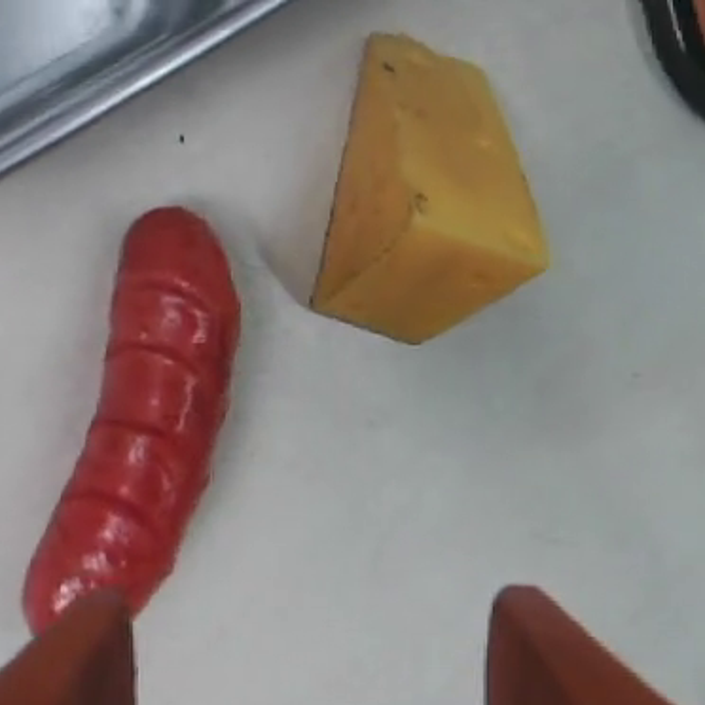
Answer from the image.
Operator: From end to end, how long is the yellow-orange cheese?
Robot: 7.0 cm
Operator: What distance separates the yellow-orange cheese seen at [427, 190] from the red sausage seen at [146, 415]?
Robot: 7.3 cm
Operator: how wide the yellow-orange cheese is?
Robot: 4.9 cm
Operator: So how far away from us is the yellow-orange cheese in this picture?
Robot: 19.0 cm
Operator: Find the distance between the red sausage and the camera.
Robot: 18.5 cm
